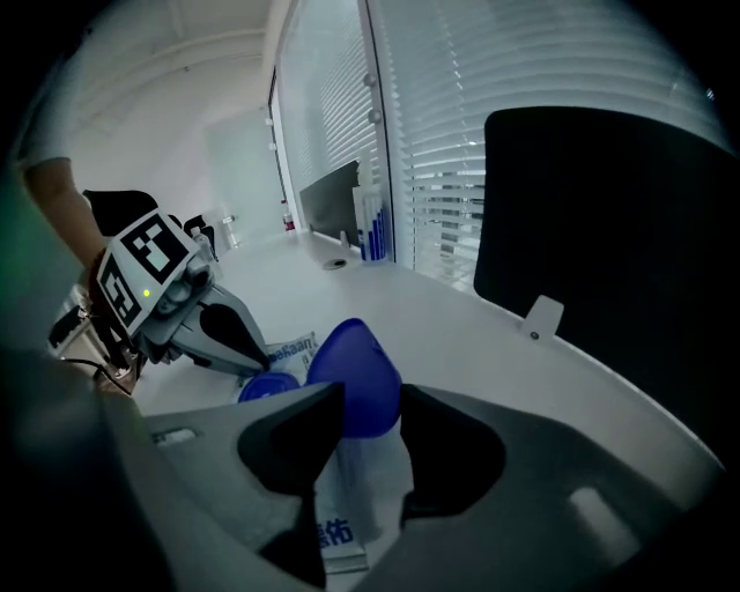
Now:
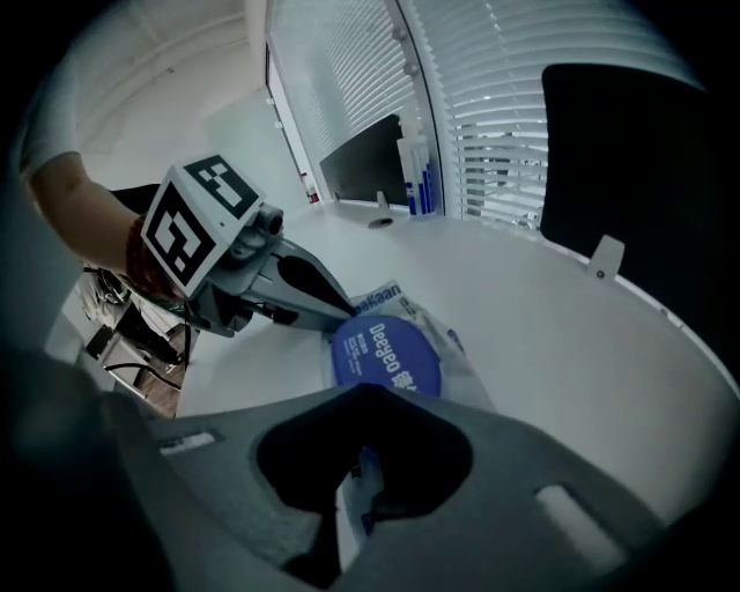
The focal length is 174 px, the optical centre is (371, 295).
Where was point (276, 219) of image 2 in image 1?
[201, 274]
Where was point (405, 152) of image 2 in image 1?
[358, 200]
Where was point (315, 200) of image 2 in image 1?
[290, 228]
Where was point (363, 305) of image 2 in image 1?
[278, 354]
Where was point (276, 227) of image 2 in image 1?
[203, 280]
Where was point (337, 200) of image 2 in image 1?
[310, 231]
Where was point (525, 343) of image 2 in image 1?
hidden
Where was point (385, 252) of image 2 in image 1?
[324, 298]
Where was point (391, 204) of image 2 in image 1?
[351, 244]
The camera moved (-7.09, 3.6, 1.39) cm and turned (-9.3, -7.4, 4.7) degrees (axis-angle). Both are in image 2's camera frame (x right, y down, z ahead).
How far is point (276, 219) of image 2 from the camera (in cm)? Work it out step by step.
Same point in image 1: (201, 274)
Lens distortion: too large to triangulate
Depth ≈ 13.4 cm
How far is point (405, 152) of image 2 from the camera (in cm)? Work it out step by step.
Same point in image 1: (358, 200)
Lens distortion: too large to triangulate
Depth ≈ 28.9 cm
